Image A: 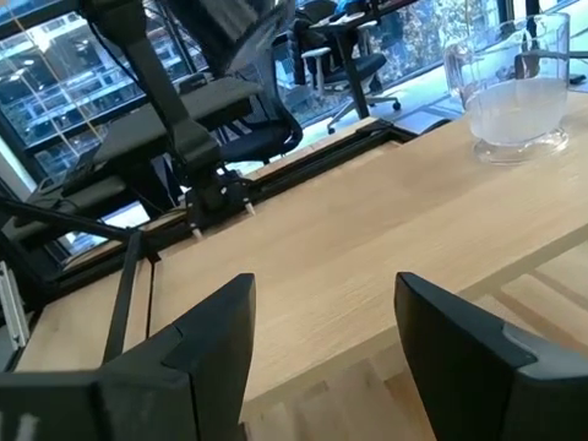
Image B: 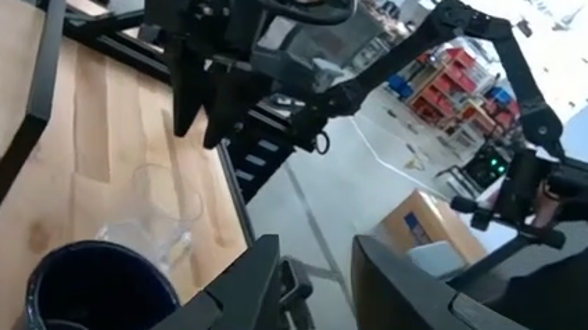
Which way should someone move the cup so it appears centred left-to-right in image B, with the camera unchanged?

right

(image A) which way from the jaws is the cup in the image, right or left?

right

